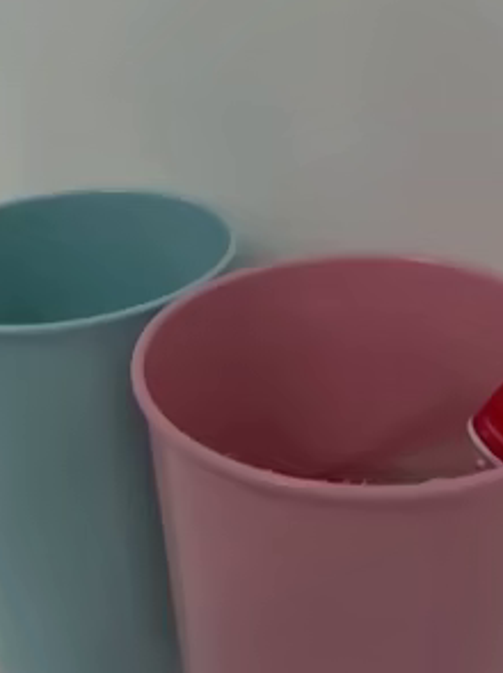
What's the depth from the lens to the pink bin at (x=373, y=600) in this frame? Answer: 276mm
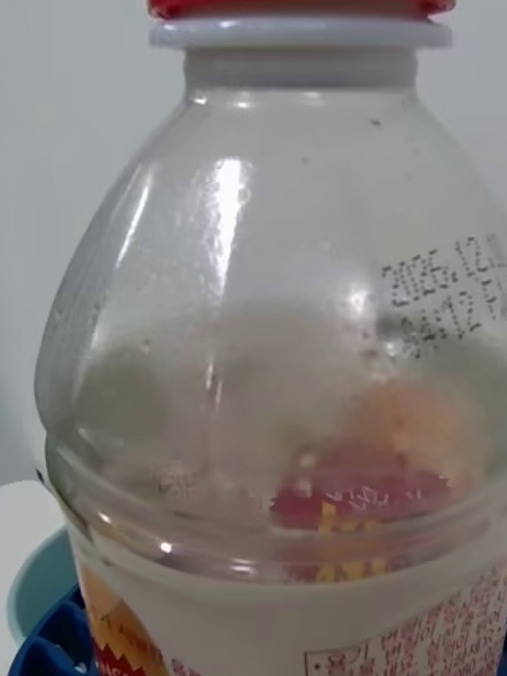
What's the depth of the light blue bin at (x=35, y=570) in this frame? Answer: 364mm
